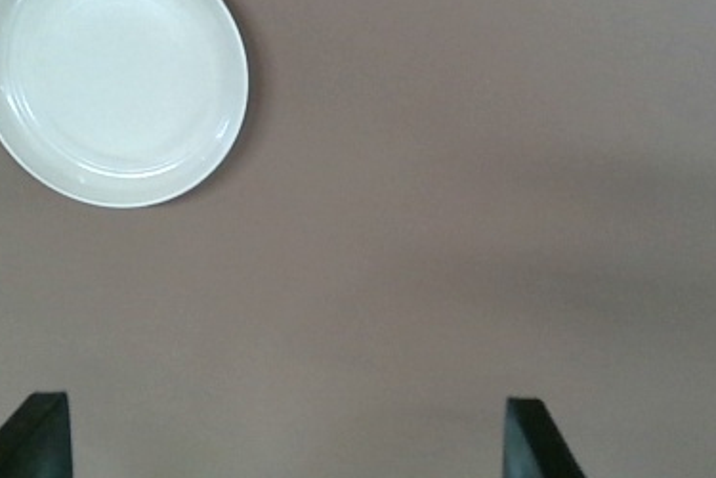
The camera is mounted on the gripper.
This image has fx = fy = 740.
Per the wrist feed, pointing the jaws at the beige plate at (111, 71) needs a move up.
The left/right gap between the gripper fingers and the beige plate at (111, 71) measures 0.158 m to the left.
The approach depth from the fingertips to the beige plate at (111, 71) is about 0.400 m.
